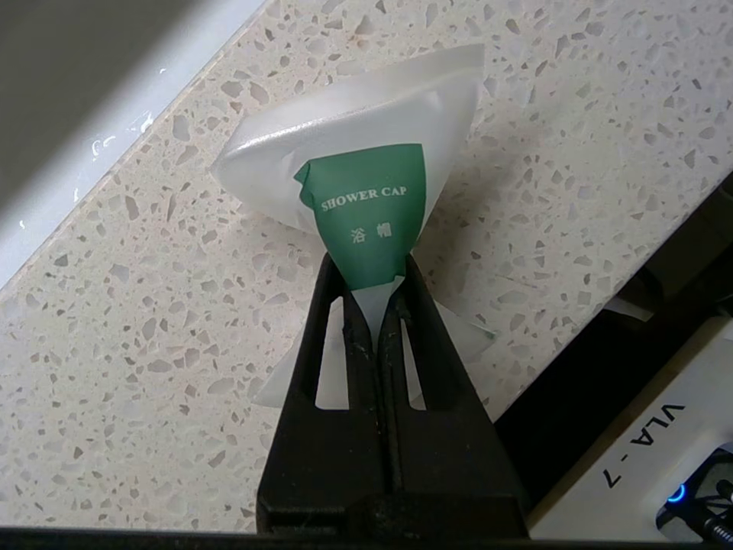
> How far off is the point at <198, 193> from whoever took this picture?
It's roughly 5.2 inches from the lens.
> From where this photo was taken, how far away is the speckled counter at <104, 343>?
That's 5.2 inches.
> Please tell me the depth of the point at <204, 522> as seen from the camera.
Roughly 5.5 inches.
> Which is further into the scene, the point at <116, 69> or the point at <638, 161>?
It would be the point at <116, 69>.
> How far does the speckled counter at <104, 343> sit from the point at <22, 43>?
roughly 8.4 inches
> Estimate the camera's range to the point at <22, 43>.
Close to 9.7 inches.
